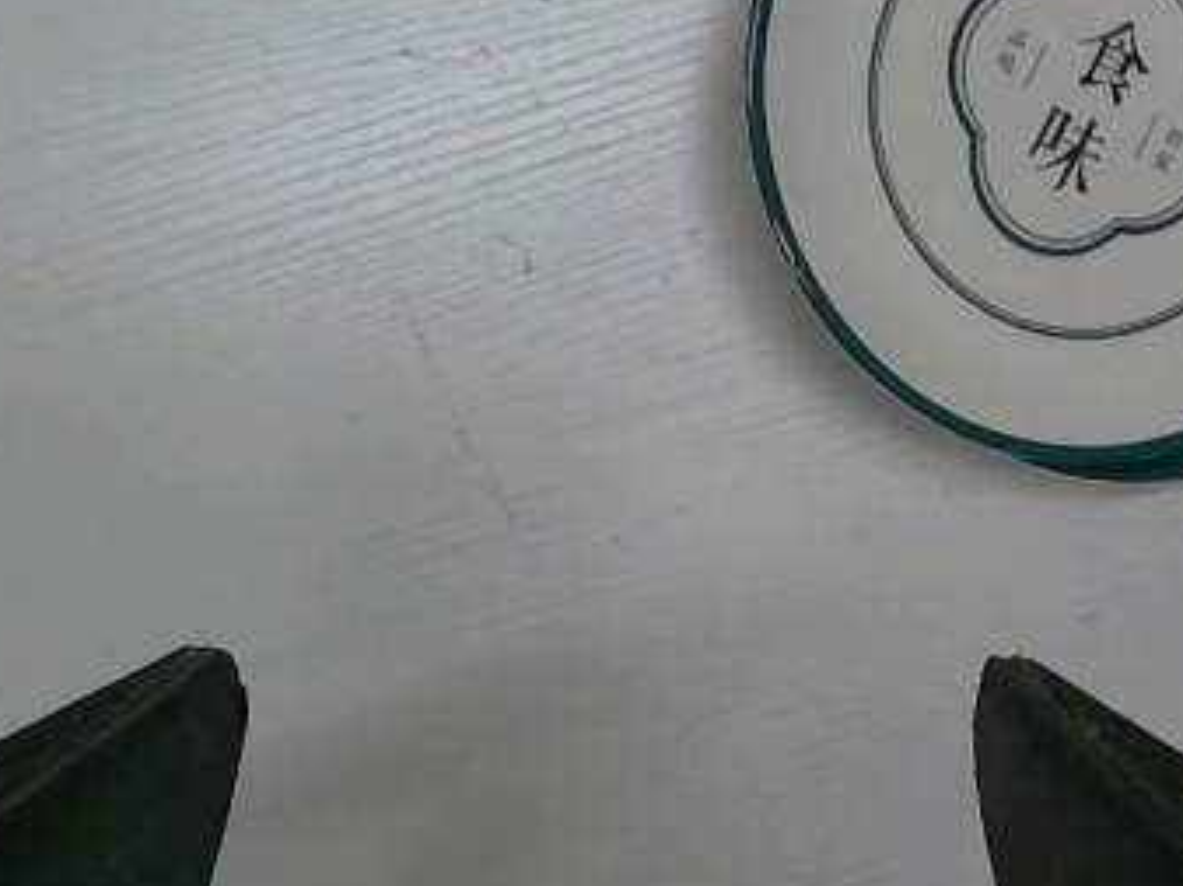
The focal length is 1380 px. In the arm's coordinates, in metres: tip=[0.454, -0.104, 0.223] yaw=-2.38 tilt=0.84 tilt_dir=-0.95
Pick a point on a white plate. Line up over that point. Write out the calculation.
White plate: pixel (1100, 12)
Spot straight below the gripper: (510, 551)
Error right in the picture ≈ 0.147 m
Error up in the picture ≈ 0.135 m
Picture right, in the arm's axes = (cos(yaw), sin(yaw)) = (cos(-2.38), sin(-2.38)) = (-0.724, -0.690)
Picture up, in the arm's axes = (-sin(yaw), cos(yaw)) = (0.690, -0.724)
Move = error right * picture right + error up * picture up = 0.147 * (-0.724, -0.690) + 0.135 * (0.690, -0.724) = (-0.013, -0.199) m
New position = tip + move = (0.454, -0.104) + (-0.013, -0.199) = (0.441, -0.303) m
Length of the move = sqrt((-0.013)^2 + (-0.199)^2) = 0.199 m
Already lined up (within 0.02 m)? 0.199 >= 0.02, so no
